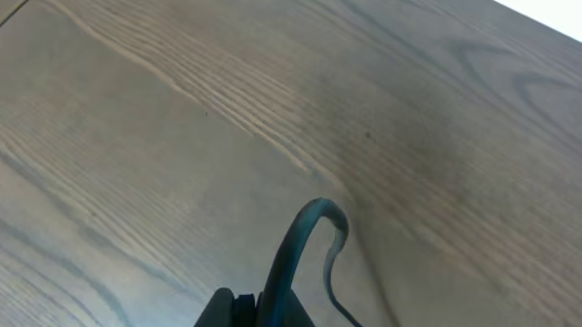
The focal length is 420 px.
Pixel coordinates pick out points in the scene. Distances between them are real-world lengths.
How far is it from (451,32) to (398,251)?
0.304m

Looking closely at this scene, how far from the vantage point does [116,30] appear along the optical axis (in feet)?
1.772

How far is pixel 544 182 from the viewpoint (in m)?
0.504

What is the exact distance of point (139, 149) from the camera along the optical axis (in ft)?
1.588

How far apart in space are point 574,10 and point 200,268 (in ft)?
1.815

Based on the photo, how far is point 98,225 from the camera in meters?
0.449

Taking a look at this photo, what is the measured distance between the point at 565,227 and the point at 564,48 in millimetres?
242

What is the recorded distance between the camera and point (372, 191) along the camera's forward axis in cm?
48.6

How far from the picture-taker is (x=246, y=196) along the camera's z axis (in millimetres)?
473

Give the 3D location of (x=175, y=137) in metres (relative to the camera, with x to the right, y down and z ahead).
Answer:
(-0.139, -0.032, 0.492)

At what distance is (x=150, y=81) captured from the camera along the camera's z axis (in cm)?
51.7

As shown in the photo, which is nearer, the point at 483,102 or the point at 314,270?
the point at 314,270

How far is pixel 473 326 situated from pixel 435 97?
0.265 m

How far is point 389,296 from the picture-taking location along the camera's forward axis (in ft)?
1.464

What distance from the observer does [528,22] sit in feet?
1.912

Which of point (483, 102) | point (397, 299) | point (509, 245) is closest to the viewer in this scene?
point (397, 299)

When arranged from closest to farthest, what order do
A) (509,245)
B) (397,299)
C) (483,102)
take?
1. (397,299)
2. (509,245)
3. (483,102)

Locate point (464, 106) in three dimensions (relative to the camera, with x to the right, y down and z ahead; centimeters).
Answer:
(21.1, -7.0, 53.2)

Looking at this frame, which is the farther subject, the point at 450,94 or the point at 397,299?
the point at 450,94

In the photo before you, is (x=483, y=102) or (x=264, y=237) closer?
(x=264, y=237)

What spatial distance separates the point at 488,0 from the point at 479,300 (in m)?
0.399

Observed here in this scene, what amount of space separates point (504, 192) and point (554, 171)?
0.068 metres

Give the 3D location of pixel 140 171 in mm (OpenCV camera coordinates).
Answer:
(-175, 10, 475)
